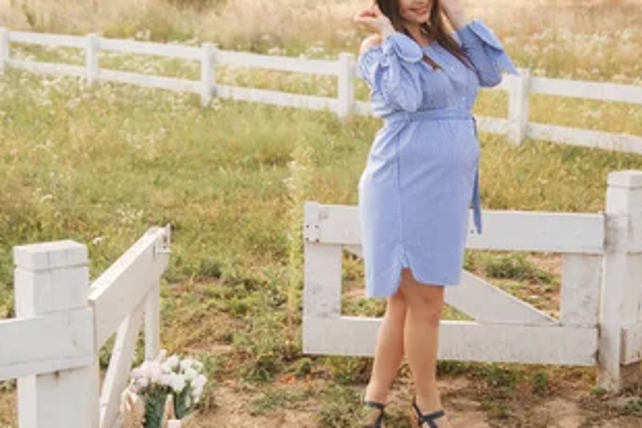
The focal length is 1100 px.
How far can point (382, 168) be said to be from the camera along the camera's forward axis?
175 inches

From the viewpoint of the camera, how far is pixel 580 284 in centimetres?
514

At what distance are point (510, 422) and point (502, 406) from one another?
19 centimetres

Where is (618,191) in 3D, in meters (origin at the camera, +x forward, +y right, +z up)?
(5.01, 1.35, 0.10)

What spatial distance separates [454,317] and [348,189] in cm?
251

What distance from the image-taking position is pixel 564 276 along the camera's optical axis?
5.17 meters

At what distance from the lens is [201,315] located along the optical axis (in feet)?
20.8

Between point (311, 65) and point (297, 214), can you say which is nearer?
point (297, 214)

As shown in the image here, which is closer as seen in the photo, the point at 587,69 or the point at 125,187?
the point at 125,187

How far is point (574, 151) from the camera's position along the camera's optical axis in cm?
1118

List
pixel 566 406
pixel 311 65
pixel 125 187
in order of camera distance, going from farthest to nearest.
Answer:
1. pixel 311 65
2. pixel 125 187
3. pixel 566 406

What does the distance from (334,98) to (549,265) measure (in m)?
6.47

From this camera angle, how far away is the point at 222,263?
7.19 m

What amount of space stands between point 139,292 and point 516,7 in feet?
72.7

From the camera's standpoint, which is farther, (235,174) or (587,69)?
(587,69)

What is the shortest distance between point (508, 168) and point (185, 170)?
2.92m

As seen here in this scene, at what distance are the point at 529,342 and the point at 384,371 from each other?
85 cm

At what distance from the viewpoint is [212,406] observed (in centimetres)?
510

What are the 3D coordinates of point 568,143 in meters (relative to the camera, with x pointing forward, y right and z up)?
(11.21, 2.52, 0.72)

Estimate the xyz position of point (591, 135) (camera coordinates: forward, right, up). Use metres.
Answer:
(10.96, 2.69, 0.78)

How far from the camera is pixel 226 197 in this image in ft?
29.5

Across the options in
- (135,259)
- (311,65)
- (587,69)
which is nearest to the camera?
(135,259)

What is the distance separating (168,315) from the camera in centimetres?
625
